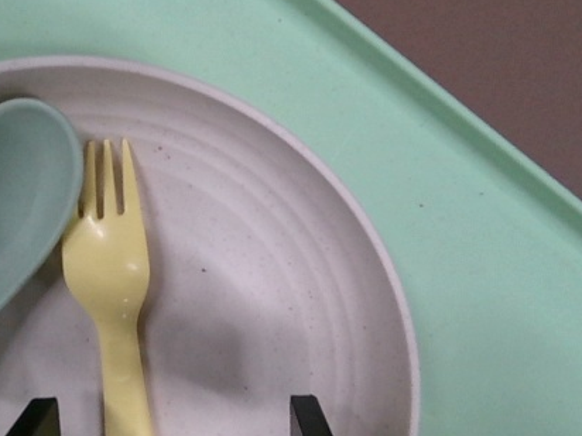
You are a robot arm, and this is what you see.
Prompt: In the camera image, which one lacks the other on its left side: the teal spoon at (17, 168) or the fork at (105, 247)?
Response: the teal spoon

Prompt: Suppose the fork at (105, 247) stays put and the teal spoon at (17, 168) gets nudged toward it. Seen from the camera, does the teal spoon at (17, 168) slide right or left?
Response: right

